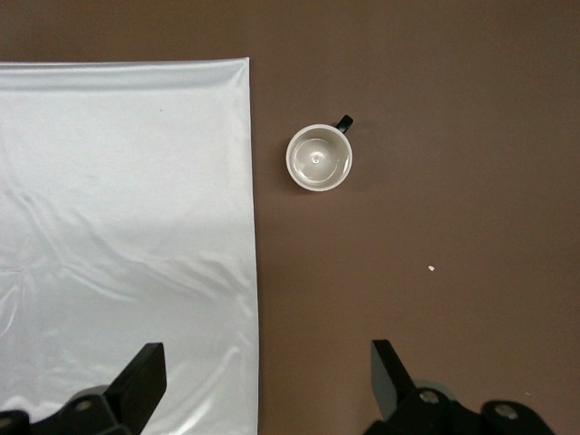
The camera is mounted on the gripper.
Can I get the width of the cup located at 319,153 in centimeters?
10.3 centimeters

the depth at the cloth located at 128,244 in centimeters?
60.9 centimeters

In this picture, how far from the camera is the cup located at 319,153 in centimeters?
58.5 centimeters

